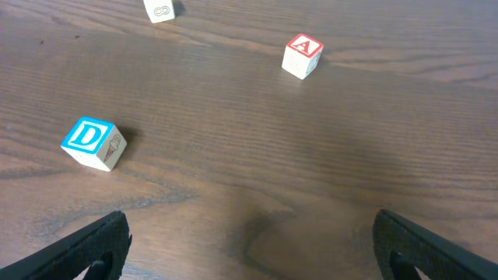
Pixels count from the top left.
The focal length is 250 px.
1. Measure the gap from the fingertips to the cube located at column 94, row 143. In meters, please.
Straight-line range from the fingertips to the cube located at column 94, row 143: 0.154m.
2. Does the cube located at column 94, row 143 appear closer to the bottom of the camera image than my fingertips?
No.
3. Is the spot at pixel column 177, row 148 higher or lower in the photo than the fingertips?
The spot at pixel column 177, row 148 is higher in the photo.
